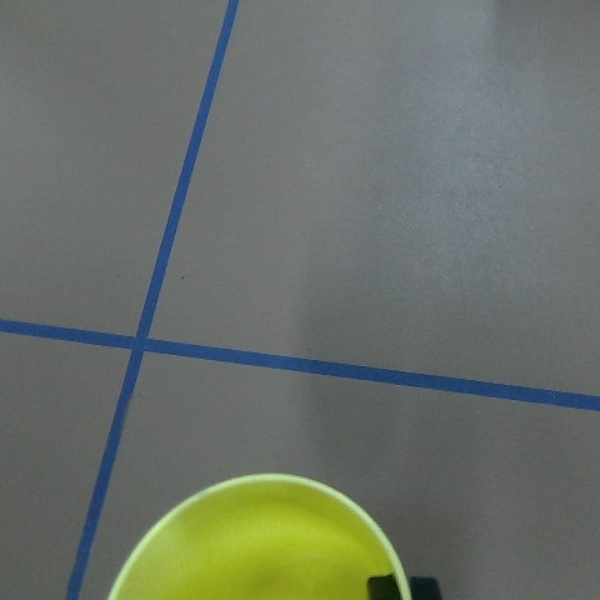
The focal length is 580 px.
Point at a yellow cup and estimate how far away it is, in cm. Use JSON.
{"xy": [255, 536], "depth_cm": 21.3}
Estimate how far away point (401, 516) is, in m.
0.390
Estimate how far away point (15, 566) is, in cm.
40.7
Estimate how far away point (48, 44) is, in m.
0.549
